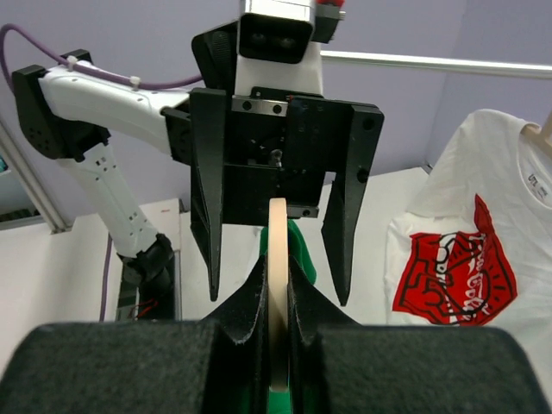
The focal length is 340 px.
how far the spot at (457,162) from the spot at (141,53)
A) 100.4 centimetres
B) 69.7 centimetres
B
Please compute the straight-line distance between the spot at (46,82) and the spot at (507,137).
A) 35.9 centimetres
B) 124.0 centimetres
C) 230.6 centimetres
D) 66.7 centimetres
D
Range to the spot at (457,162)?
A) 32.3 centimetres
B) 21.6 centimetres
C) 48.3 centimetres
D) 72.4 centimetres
D
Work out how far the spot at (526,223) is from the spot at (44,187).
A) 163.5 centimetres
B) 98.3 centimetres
B
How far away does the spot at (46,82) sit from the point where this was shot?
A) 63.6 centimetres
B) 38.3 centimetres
B
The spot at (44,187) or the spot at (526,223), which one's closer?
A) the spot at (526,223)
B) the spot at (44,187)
A
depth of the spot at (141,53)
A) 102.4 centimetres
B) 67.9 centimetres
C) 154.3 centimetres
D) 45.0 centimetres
B
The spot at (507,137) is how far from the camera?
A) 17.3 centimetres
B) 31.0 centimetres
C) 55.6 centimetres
C
